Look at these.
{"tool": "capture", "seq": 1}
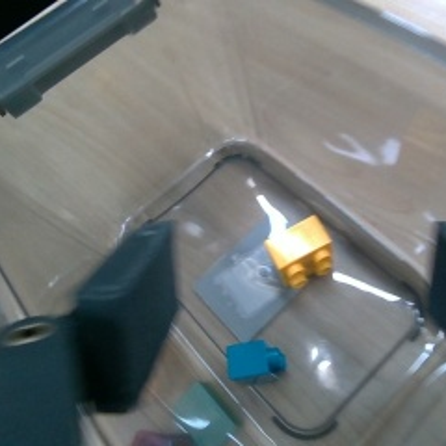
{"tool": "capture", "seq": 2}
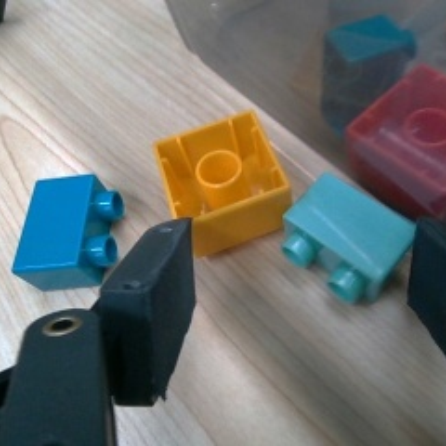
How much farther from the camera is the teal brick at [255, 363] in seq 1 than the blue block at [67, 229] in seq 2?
7.3 centimetres.
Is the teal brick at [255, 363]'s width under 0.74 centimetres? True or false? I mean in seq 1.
False.
